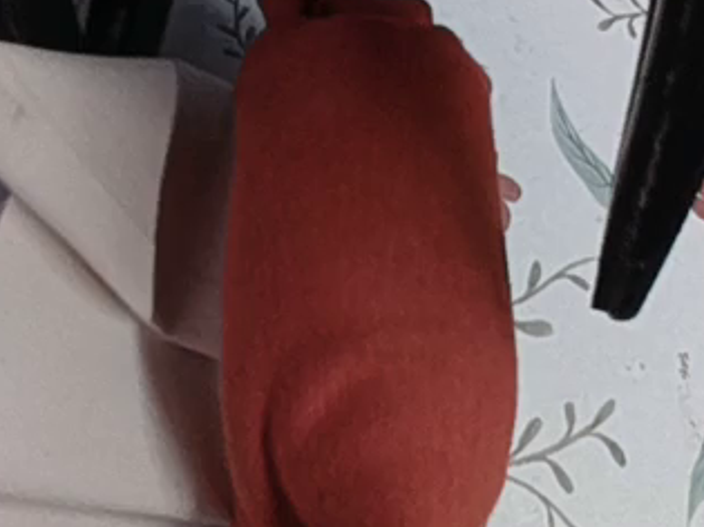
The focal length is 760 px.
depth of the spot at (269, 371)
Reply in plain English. Maybe 8.9 cm.
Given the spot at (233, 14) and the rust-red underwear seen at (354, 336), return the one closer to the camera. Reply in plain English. The rust-red underwear seen at (354, 336) is closer.
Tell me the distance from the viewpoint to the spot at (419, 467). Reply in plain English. Around 8.4 cm.
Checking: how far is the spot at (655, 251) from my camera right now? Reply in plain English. The camera is 8.2 cm from the spot at (655, 251).
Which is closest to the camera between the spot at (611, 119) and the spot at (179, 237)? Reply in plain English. The spot at (179, 237) is the nearer one.
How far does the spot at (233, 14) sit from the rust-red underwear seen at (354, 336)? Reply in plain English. That's roughly 8.1 cm.
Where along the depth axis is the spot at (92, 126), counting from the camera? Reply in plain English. Approximately 10.3 cm.
